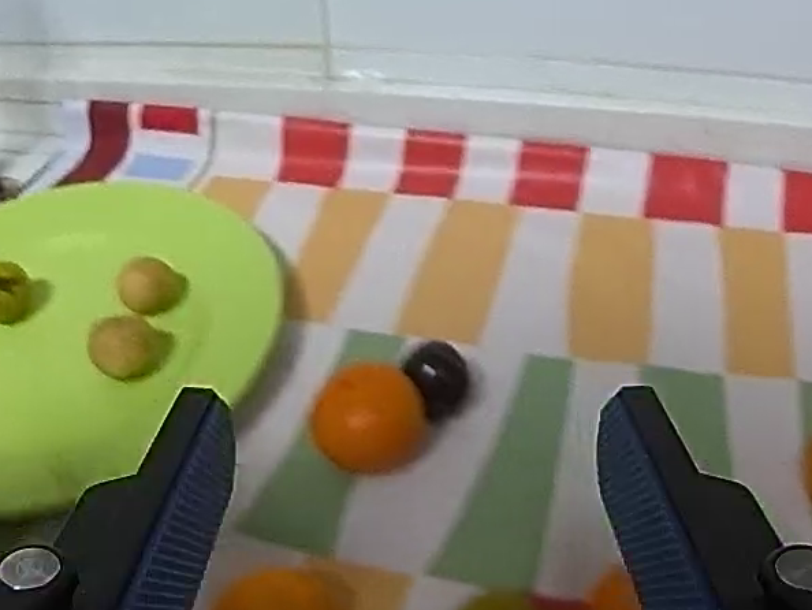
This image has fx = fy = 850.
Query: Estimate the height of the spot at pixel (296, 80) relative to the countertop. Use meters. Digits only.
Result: 0.043
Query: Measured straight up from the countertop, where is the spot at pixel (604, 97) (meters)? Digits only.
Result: 0.044
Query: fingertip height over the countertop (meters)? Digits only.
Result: 0.150
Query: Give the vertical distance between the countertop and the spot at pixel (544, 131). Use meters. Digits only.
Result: 0.026
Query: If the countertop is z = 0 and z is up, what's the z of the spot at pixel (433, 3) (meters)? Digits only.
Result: 0.091
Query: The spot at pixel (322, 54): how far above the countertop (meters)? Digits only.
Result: 0.057
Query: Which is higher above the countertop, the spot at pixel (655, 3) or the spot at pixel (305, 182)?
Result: spot at pixel (655, 3)
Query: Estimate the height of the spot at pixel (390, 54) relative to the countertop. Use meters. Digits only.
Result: 0.059
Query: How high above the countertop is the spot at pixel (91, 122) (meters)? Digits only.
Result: 0.017
